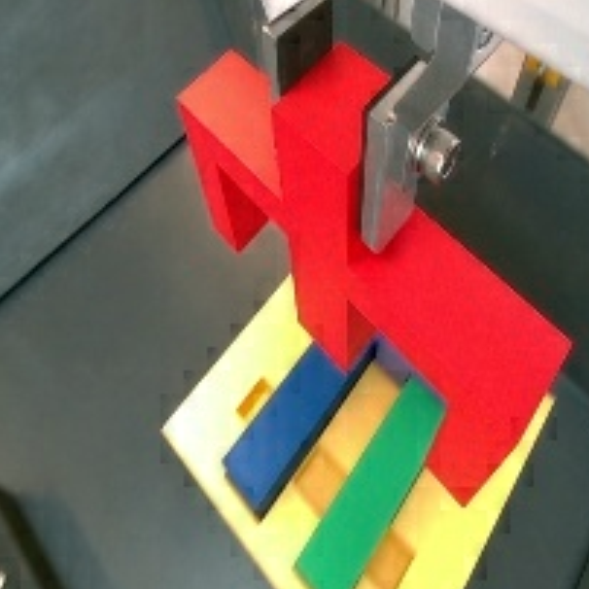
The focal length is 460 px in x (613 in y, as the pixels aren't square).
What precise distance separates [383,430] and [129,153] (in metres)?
0.383

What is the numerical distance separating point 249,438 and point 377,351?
4.62 inches

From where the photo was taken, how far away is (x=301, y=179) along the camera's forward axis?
13.7cm

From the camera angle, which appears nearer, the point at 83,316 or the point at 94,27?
the point at 83,316

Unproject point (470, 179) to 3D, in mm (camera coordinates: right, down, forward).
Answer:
(163, -80, 409)

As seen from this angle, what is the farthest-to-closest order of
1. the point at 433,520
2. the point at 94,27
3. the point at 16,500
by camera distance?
the point at 94,27, the point at 16,500, the point at 433,520

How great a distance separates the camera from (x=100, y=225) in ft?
1.712

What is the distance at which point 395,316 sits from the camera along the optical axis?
13.7cm

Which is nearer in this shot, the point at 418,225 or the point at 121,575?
the point at 418,225

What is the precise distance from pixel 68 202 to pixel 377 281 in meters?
0.464

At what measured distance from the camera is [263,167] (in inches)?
6.45

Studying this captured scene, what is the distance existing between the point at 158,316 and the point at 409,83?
40.8 cm

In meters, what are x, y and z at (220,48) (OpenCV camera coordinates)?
(-0.095, -0.238, 0.581)

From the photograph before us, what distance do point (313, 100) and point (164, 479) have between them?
34.8cm

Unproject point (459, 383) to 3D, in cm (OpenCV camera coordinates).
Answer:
(4.7, 1.9, 12.7)

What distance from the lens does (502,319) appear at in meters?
0.132

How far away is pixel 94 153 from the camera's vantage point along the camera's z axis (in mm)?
519

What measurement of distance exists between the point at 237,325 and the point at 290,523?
17.2 centimetres

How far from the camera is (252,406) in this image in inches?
15.63

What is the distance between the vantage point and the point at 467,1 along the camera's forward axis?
0.222ft

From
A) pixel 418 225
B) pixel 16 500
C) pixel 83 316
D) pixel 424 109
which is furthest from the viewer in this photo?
pixel 83 316

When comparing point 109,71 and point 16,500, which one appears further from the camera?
point 109,71

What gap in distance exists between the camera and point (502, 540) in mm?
381
